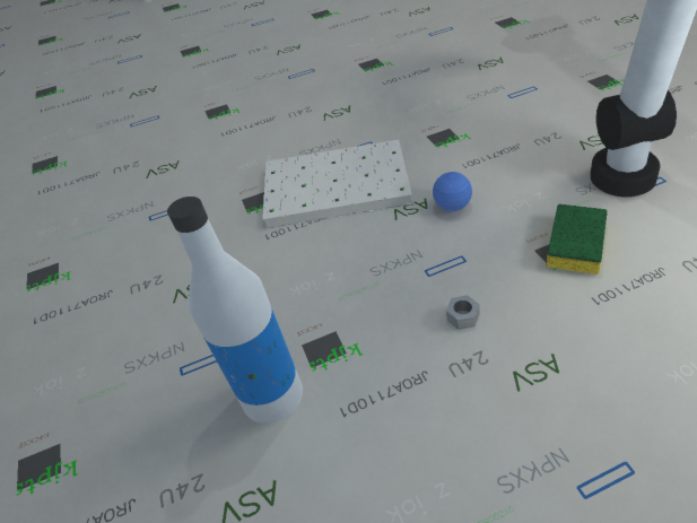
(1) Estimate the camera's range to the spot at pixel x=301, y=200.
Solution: It's roughly 38.2 inches from the lens.
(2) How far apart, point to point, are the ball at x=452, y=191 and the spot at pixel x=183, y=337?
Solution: I get 17.4 inches.
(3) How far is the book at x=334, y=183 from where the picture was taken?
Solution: 38.9 inches, roughly.
